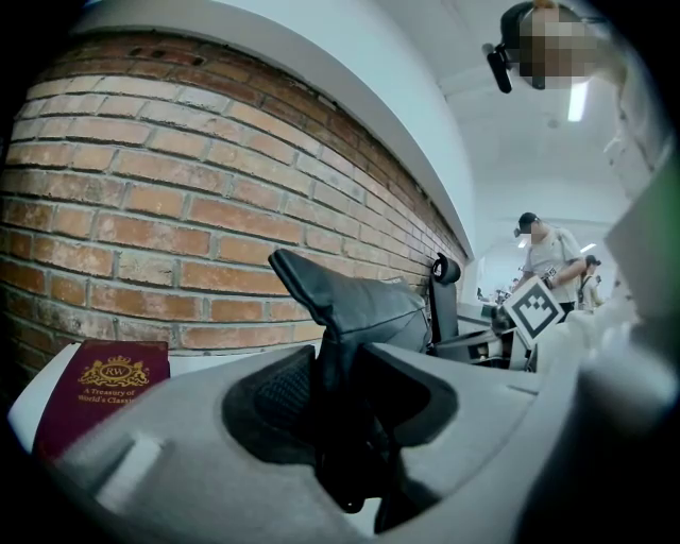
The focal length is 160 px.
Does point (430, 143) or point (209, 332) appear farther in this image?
point (430, 143)

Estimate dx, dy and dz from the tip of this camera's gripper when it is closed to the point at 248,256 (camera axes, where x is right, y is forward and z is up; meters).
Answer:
(-0.188, 0.179, 0.079)

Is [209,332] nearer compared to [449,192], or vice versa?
[209,332]

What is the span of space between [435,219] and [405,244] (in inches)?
18.66

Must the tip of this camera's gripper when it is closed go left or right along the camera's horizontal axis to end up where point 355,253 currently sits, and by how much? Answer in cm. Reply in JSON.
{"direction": "right", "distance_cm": 3.9}

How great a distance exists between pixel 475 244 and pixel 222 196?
245.5 cm

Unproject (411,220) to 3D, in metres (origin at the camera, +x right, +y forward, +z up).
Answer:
(0.345, 0.715, 0.236)

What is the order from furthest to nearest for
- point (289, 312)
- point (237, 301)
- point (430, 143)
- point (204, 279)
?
point (430, 143), point (289, 312), point (237, 301), point (204, 279)

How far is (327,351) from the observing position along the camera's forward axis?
9.5cm

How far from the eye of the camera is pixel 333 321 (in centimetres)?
9.7

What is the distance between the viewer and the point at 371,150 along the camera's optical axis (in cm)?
48.6

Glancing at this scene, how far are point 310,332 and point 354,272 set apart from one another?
215 millimetres

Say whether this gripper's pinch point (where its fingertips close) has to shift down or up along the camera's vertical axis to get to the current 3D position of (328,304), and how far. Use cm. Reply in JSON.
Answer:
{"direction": "up", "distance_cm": 3.1}

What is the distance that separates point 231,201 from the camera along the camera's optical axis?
0.835 ft

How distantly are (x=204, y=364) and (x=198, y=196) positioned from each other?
32.1 cm

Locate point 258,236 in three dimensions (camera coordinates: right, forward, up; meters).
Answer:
(-0.162, 0.298, 0.066)

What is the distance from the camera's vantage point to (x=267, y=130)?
0.270 meters

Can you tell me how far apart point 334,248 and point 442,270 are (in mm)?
687

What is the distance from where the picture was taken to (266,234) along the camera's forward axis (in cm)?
30.7

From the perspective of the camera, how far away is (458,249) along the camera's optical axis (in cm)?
154.0

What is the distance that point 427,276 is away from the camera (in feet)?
3.009

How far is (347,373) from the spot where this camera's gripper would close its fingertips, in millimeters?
23

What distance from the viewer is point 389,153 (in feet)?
1.819

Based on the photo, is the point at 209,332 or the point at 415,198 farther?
the point at 415,198

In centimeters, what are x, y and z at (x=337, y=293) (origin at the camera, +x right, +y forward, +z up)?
(-0.2, 10.8, -1.7)

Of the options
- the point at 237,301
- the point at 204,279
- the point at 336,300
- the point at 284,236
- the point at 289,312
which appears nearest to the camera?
the point at 336,300

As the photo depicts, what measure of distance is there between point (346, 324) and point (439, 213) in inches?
47.72
